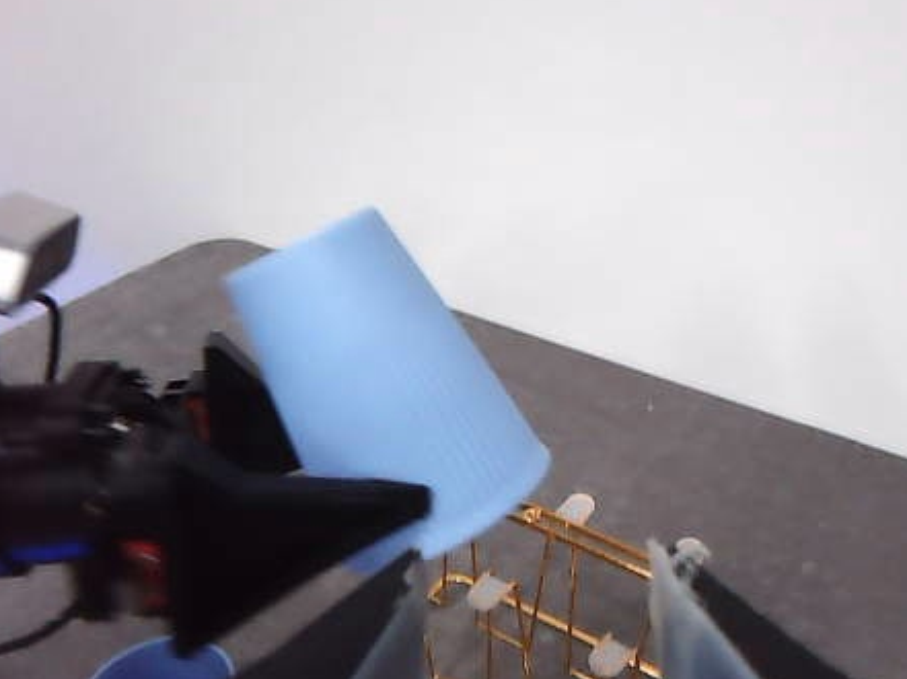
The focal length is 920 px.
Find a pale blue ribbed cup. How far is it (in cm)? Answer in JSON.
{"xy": [381, 385], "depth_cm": 33.7}
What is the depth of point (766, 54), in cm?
77.0
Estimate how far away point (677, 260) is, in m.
0.90
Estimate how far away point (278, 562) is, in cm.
32.4
